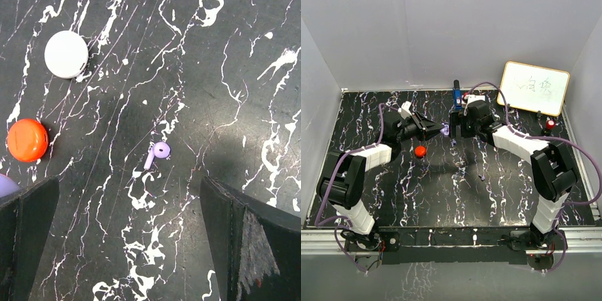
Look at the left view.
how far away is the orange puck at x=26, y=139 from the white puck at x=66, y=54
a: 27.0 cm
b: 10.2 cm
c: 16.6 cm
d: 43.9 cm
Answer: b: 10.2 cm
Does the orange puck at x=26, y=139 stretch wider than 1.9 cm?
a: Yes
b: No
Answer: a: Yes
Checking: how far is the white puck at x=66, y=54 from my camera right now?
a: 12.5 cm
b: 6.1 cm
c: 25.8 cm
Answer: c: 25.8 cm
